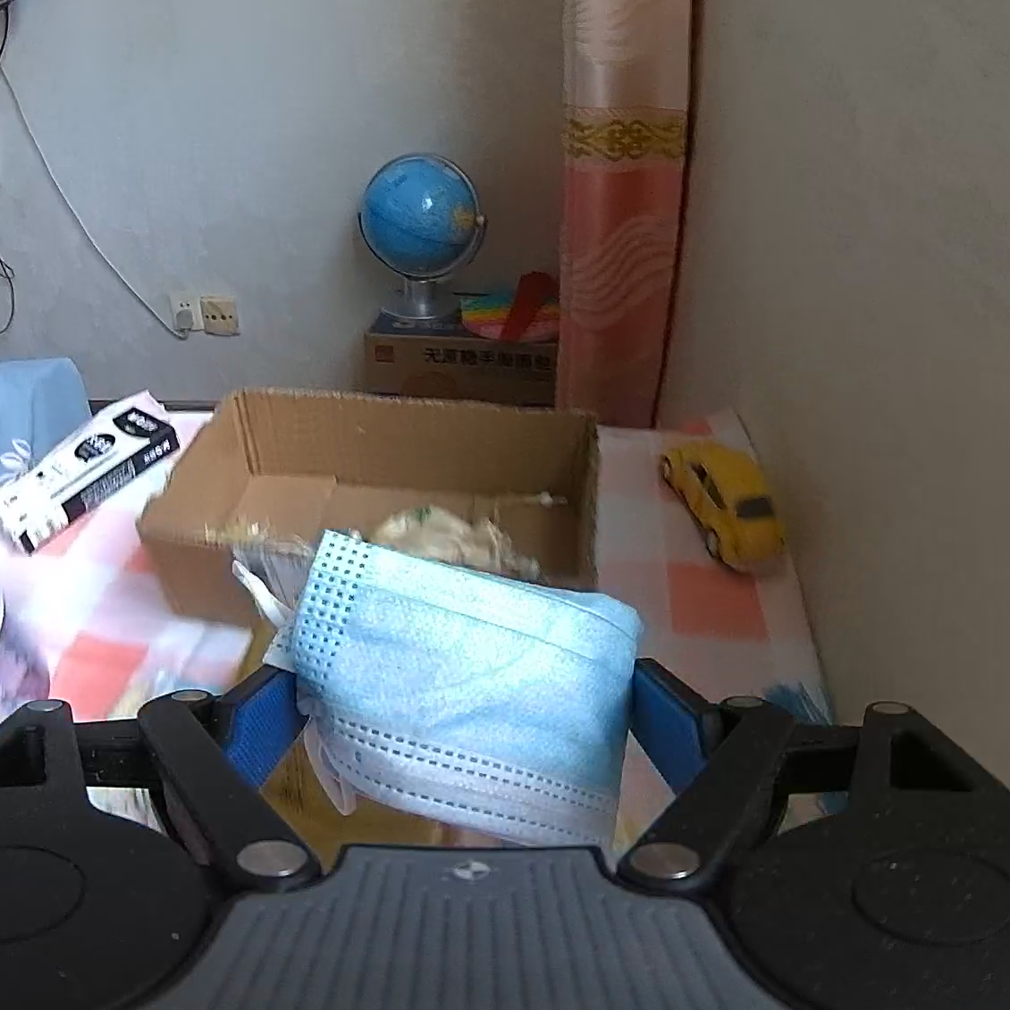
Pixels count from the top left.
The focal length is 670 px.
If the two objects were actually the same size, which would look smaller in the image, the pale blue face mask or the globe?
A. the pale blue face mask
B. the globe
B. the globe
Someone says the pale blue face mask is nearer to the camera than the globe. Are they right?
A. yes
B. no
A. yes
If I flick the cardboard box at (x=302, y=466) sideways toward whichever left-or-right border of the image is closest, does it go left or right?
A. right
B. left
B. left
